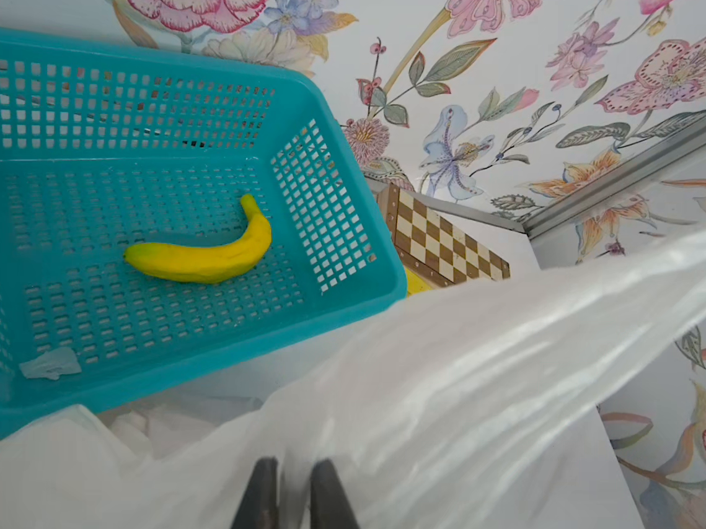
Input: If this photo were mirrored side-to-side, on which side of centre would the banana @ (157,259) be: left or right?
Output: Right.
Input: I want a half-size crop that includes the banana. Which half do I discard, left or right?
Output: Right.
Input: To remove the part of the basket @ (79,150) from the shot by discarding one half, right or left, which half goes?
Output: Left.
